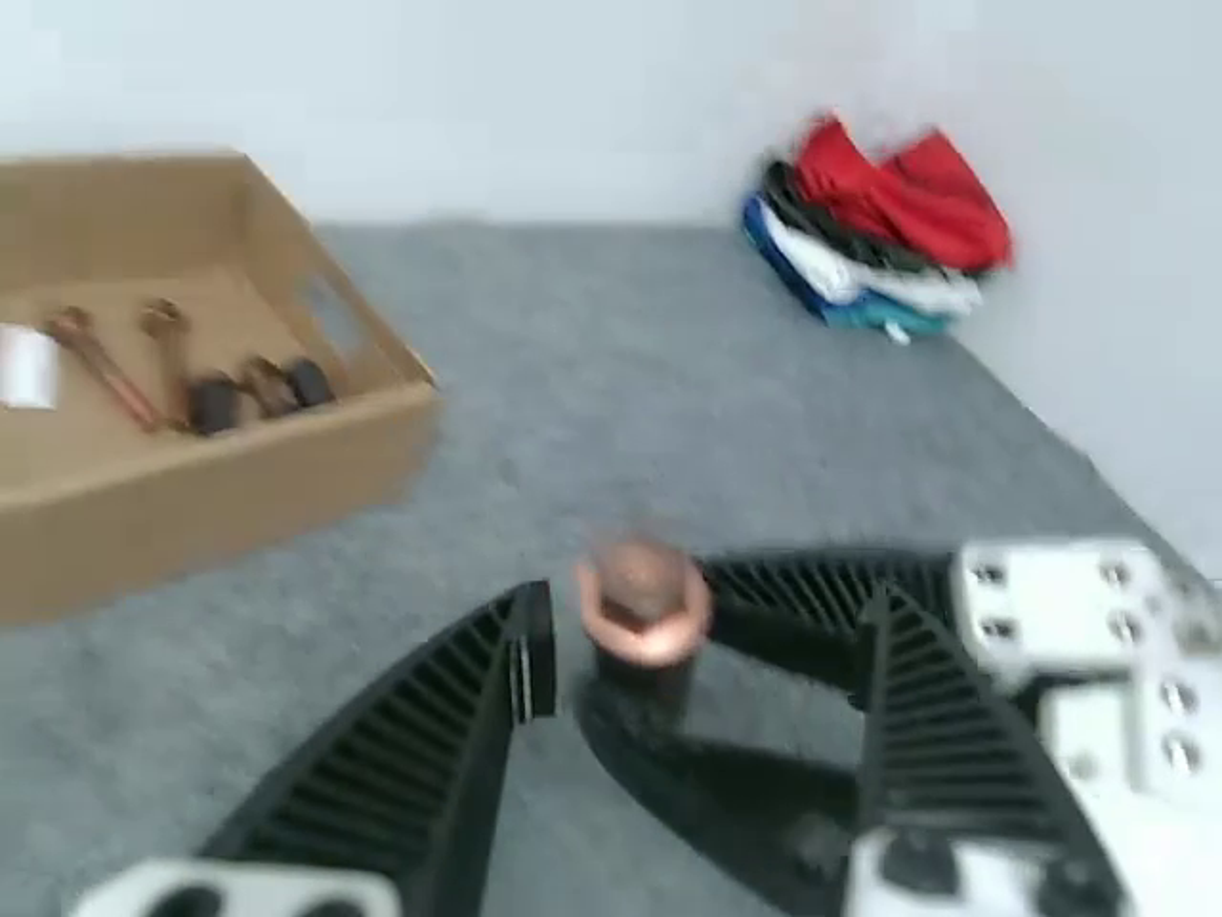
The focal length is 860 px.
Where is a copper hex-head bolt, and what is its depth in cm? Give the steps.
Position in the image: (69, 325)
Edge pixels: (55, 311), (162, 418)
Span in the image = sqrt((162 - 55)**2 + (418 - 311)**2) = 151 px
Actual span ~ 6.6 cm
Depth = focal length * actual span / span in the image = 860 * 6.6 / 151 = 37.6 cm
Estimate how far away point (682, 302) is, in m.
0.63
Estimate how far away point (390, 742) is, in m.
0.10
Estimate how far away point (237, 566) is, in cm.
35.7
